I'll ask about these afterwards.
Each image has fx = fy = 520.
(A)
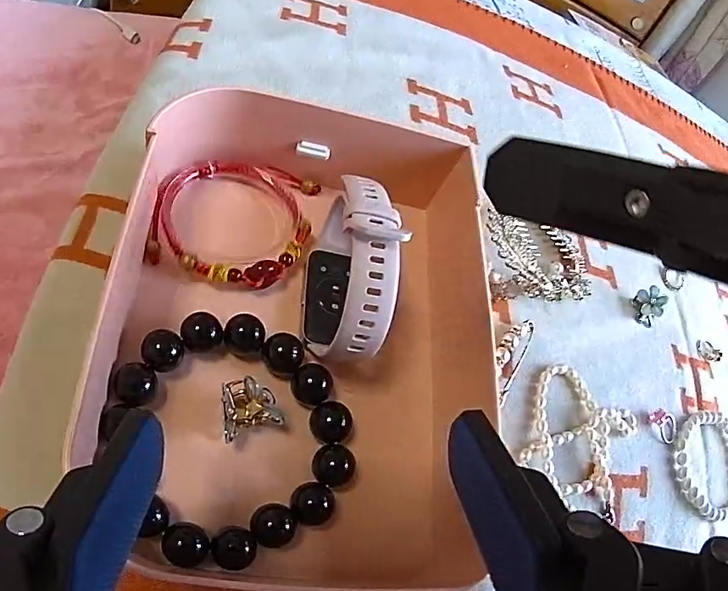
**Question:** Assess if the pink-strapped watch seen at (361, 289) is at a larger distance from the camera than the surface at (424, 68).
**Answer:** no

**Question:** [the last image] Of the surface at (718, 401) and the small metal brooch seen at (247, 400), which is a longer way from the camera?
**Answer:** surface at (718, 401)

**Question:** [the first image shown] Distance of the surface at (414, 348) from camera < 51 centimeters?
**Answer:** yes

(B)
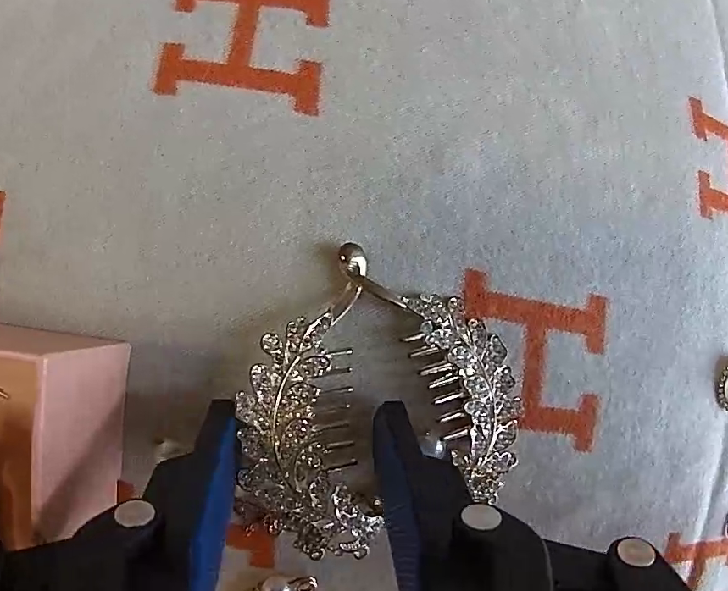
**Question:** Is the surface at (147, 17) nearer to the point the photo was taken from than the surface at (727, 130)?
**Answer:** yes

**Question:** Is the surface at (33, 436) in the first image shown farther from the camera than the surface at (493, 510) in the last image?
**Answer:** yes

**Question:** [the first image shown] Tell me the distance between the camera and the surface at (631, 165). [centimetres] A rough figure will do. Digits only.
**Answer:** 9

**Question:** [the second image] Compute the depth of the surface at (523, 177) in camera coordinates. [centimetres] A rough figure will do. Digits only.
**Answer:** 14

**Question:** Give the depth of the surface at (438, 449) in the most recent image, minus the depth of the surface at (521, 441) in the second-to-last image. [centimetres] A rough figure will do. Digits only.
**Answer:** -9

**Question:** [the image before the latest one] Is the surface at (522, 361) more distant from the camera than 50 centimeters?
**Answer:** no

